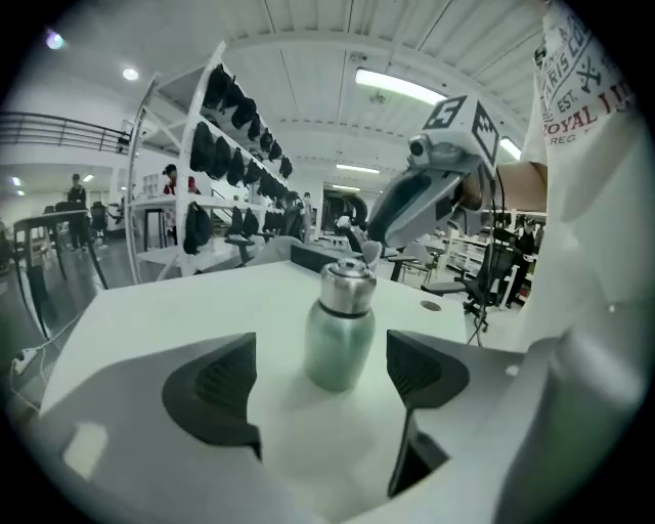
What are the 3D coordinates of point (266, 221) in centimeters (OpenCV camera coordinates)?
(-67.6, -44.3, 175.5)

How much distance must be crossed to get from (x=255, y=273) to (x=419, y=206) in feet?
1.530

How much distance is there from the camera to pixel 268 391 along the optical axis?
0.455ft

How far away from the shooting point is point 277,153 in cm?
162.3

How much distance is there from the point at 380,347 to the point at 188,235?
87.7 cm

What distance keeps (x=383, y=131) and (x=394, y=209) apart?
3.790 m

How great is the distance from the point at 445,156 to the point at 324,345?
0.228 meters

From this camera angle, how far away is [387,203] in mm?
182

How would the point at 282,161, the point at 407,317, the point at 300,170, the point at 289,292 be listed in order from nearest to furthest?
the point at 407,317 → the point at 289,292 → the point at 282,161 → the point at 300,170

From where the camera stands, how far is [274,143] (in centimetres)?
149.9

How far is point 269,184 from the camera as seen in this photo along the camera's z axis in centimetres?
161.1

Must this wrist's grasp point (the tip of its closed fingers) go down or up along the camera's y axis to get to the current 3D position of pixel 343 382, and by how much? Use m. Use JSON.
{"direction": "down", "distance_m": 0.084}

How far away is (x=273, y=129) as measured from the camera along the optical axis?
8.862 feet

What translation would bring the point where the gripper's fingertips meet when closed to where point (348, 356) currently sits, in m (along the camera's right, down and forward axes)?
(0.016, 0.042, 0.023)

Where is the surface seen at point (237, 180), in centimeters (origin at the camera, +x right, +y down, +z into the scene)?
(-61.4, -56.3, 96.1)

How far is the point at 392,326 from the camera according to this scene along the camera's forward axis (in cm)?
27.6

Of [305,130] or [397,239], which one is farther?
[305,130]

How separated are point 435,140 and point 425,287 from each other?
2.255ft

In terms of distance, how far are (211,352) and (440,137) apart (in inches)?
10.05

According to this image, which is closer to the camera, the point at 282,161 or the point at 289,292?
the point at 289,292

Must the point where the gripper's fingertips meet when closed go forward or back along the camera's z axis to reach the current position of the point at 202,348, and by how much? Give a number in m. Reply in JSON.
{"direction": "back", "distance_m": 0.060}

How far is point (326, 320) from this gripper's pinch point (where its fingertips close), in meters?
0.022

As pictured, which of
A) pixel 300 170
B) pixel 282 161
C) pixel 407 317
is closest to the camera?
pixel 407 317

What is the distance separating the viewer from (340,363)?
13.5 cm

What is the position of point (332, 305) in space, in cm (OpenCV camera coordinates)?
(0.8, 4.0, 12.9)

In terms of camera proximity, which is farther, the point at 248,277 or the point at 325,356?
the point at 248,277

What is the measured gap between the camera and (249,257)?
1166 millimetres
